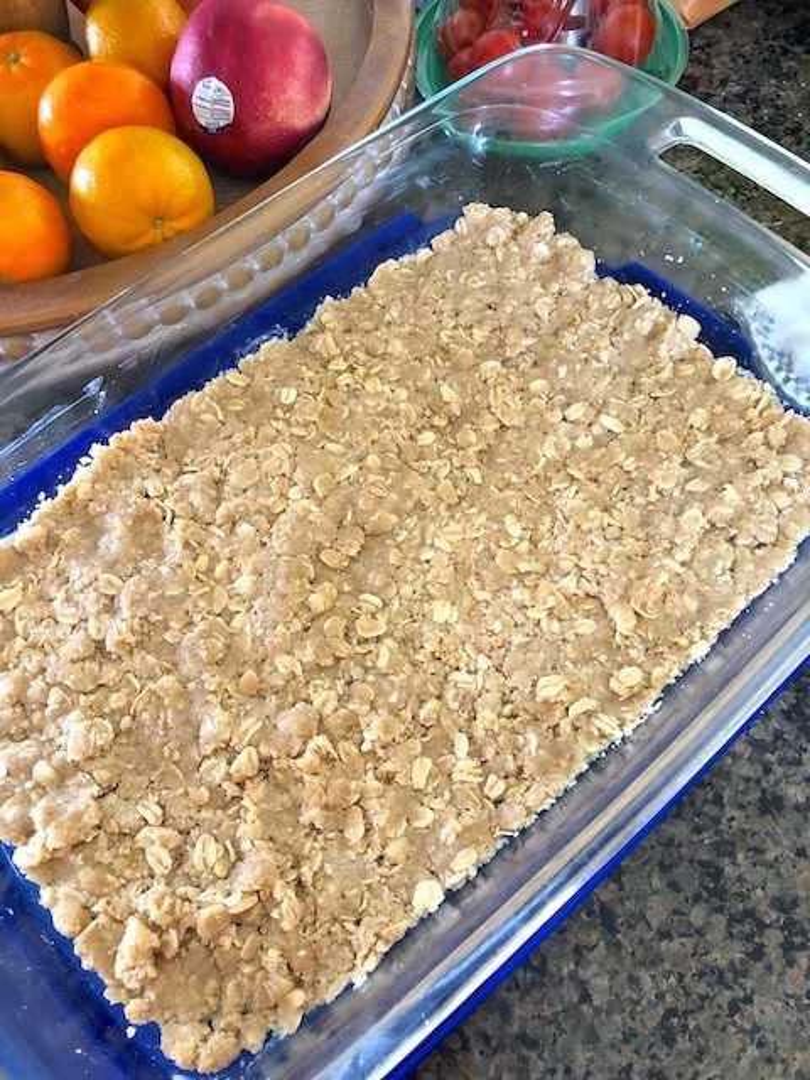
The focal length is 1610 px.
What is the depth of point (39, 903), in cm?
59.4
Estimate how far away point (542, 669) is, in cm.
63.0
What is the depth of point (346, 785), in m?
0.603
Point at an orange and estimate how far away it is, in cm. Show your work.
Pixel: (137, 189)
Opposite edges: (70, 199), (210, 179)
Size in the image = √((210 - 70)² + (199 - 179)²) = 141 px
True size ≈ 6.0 cm
Depth = focal length × true size / size in the image = 1610 × 6.0 / 141 = 68.5 cm
